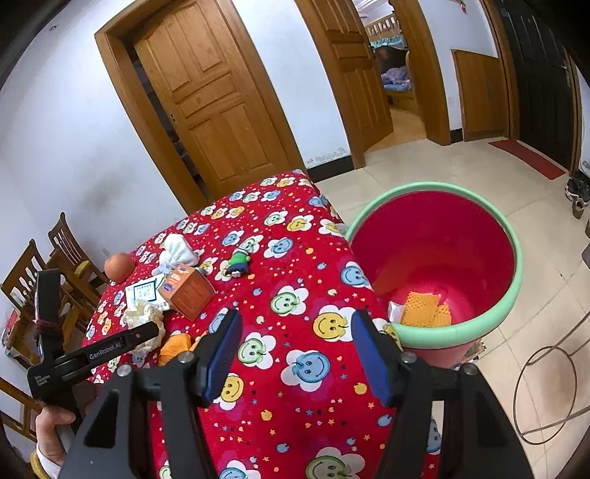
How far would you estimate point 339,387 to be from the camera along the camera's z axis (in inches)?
5.54

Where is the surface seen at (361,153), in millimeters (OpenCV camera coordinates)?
(494, -766, 1514)

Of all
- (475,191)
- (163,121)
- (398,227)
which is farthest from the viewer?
(163,121)

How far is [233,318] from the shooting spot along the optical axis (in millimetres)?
106

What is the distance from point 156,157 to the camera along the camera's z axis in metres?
1.285

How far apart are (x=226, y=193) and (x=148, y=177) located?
2.388 feet

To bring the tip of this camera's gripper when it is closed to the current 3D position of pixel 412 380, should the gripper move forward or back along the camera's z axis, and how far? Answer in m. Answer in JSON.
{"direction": "back", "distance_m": 0.069}

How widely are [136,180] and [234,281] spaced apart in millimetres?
1698

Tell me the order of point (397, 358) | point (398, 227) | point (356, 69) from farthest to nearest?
1. point (356, 69)
2. point (398, 227)
3. point (397, 358)

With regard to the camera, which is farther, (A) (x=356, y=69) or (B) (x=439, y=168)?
(A) (x=356, y=69)

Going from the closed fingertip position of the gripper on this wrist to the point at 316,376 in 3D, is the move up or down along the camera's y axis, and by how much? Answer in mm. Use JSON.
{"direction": "down", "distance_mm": 55}

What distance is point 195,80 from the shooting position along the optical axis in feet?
3.948

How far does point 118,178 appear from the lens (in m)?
1.295

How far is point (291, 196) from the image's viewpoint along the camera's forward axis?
372 millimetres

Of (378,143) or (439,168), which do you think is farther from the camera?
(378,143)

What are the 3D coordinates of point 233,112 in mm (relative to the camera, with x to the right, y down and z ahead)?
(-466, -1077, 1408)

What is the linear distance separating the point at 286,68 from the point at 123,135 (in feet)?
4.000

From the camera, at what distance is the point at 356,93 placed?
148.8 centimetres

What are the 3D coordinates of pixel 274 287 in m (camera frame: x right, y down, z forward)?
(-0.022, 0.033, 0.237)

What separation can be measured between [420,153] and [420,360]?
6.281ft

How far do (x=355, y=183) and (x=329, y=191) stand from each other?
0.189 meters

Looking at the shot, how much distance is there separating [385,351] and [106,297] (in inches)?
22.68

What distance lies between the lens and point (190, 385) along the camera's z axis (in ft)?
0.206

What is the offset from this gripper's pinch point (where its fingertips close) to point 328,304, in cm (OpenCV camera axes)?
(2.8, 0.7, 6.9)

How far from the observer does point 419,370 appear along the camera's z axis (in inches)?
2.51

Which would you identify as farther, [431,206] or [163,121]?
[163,121]

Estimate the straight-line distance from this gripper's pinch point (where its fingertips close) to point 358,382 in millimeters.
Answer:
69
